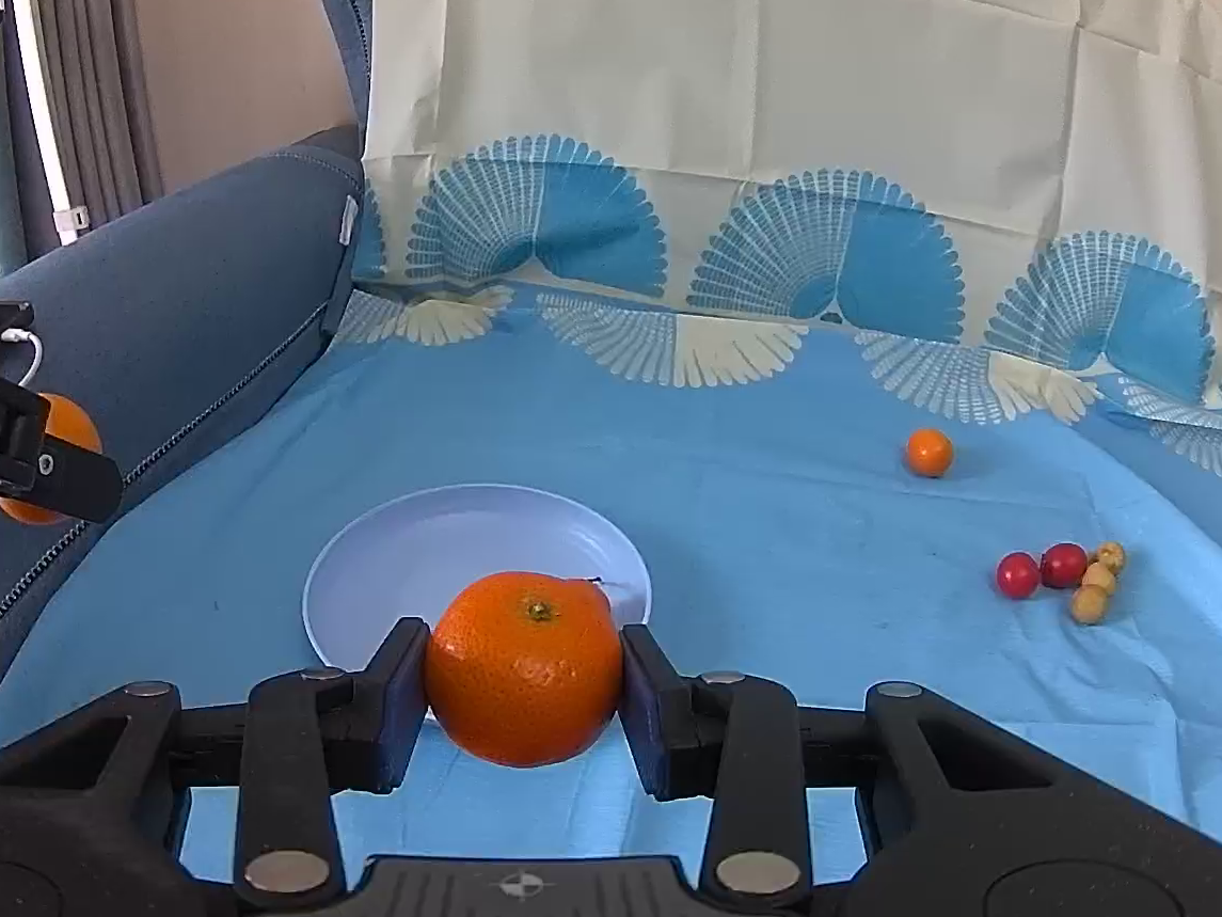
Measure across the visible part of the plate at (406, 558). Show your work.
True size ≈ 19.3 cm
Edges: (303, 594), (629, 541)
Size in the image = sqrt((629 - 303)^2 + (594 - 541)^2) = 330 px
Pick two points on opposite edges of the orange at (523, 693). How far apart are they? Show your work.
True size ≈ 3.2 cm
Edges: (523, 572), (523, 765)
Size in the image = 765 - 572 = 193 px
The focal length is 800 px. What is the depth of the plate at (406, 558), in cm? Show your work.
Depth = focal length * true size / size in the image = 800 * 19.3 / 330 = 46.8 cm
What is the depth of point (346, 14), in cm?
76.5
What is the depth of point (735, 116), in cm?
67.2
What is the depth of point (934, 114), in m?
0.619
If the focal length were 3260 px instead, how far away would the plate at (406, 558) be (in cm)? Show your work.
Depth = focal length * true size / size in the image = 3260 * 19.3 / 330 = 190.7 cm
